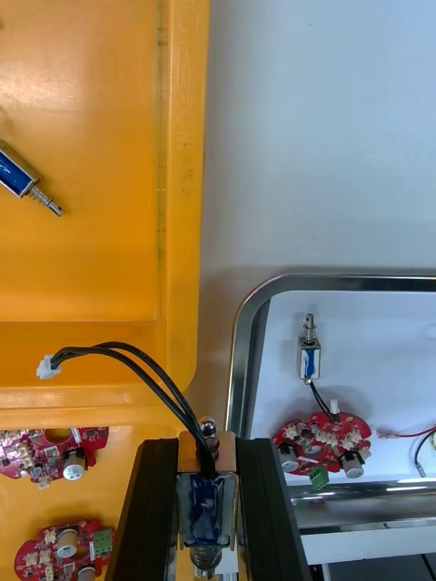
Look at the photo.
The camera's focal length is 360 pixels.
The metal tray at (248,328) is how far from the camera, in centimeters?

Roughly 23.9 centimeters.

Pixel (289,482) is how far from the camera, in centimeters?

Roughly 33.8 centimeters.

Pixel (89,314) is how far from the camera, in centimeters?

Roughly 25.1 centimeters.

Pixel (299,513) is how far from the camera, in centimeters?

Roughly 33.2 centimeters.

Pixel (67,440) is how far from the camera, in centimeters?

Roughly 28.2 centimeters.

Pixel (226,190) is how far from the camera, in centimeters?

Roughly 23.2 centimeters.

